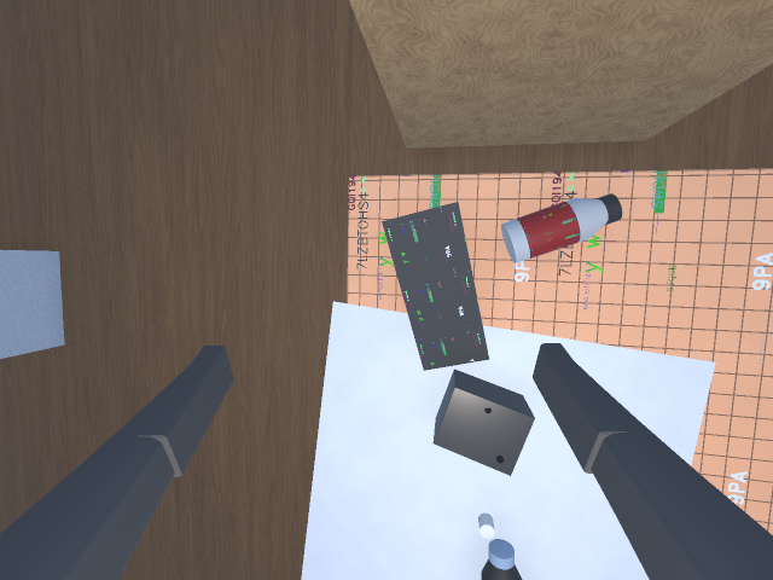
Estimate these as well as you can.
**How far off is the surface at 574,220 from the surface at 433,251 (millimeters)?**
Approximately 146 millimeters

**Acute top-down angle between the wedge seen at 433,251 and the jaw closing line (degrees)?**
Approximately 77°

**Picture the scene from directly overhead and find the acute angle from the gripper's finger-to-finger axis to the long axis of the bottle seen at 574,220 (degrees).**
Approximately 19°

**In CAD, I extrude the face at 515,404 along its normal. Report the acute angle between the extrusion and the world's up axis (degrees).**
Approximately 89°

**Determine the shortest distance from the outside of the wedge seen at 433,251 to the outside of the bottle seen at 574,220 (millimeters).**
Approximately 43 millimeters

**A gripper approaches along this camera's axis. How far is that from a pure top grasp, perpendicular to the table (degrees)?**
Approximately 11°

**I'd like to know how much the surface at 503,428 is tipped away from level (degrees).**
Approximately 0°

